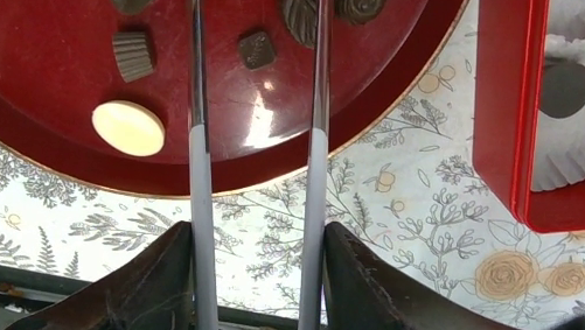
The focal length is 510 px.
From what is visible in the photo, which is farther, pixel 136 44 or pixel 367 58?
pixel 367 58

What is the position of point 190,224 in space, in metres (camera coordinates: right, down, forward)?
(-0.027, 0.016, 0.134)

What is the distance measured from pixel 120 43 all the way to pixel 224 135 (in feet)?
0.247

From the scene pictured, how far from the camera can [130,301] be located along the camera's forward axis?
8.3 cm

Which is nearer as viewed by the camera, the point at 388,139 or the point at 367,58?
the point at 367,58

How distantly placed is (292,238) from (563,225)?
0.487ft

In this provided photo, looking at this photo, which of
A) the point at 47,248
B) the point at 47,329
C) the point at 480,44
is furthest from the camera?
the point at 47,248

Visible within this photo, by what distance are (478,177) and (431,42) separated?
9.7cm

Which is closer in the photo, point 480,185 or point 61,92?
point 61,92

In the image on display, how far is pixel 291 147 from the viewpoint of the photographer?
0.927 feet

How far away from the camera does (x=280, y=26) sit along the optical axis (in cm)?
26.1

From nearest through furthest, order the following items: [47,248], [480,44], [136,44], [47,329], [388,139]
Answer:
[47,329], [136,44], [480,44], [388,139], [47,248]

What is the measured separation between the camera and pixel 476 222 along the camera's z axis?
0.316 m

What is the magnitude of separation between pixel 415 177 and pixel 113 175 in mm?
174

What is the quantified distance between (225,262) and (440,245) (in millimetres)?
137

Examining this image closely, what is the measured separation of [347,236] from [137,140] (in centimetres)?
17.5

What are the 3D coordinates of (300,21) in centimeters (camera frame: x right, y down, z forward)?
(0.4, -6.9, 24.6)

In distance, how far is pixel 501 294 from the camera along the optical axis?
1.114 ft

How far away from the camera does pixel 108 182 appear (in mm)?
273

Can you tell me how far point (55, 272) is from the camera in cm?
32.6

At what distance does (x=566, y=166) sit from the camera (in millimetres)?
285

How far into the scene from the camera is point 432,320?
77 mm

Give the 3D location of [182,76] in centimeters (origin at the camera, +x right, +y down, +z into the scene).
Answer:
(-6.0, -4.8, 27.1)
